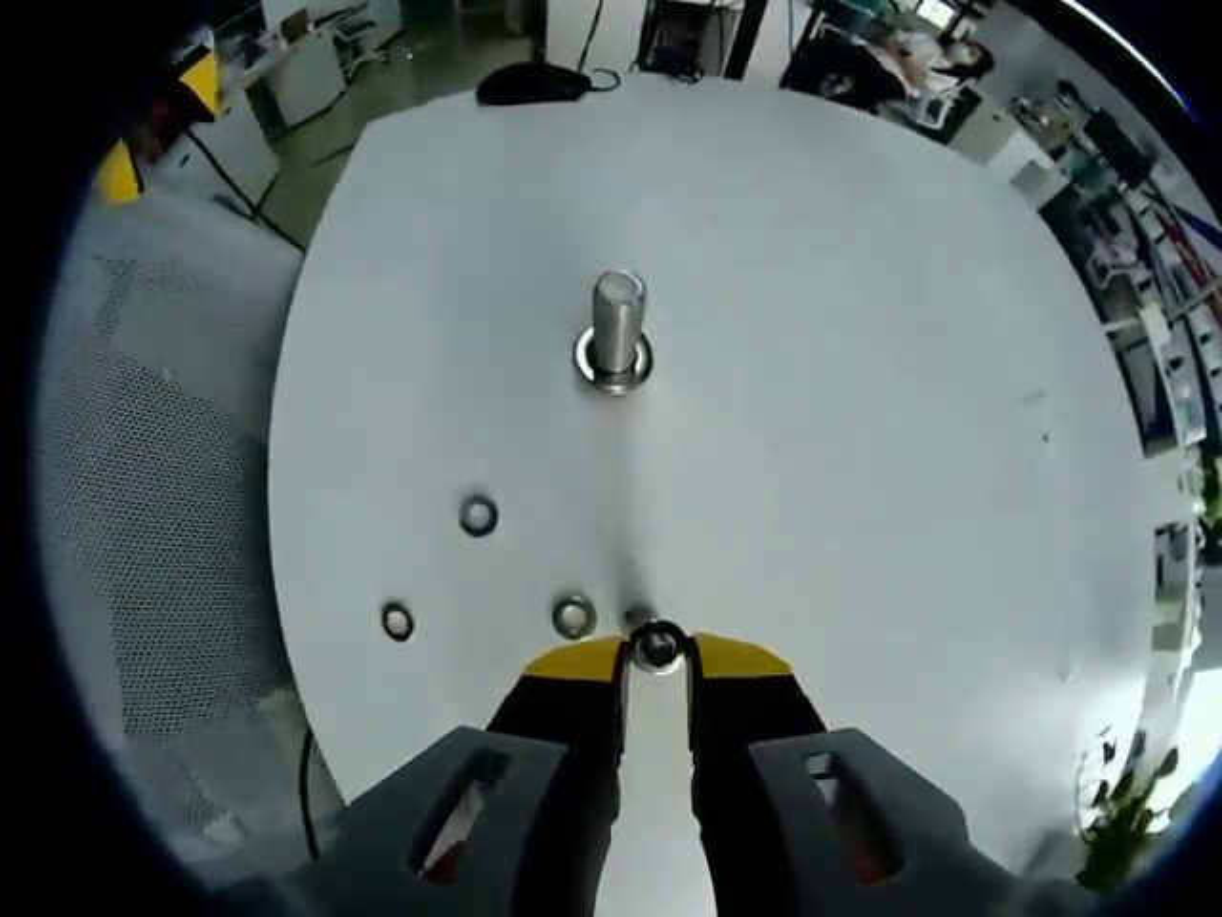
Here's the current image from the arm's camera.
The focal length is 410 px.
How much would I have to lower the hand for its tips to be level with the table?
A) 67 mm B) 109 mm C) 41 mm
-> C
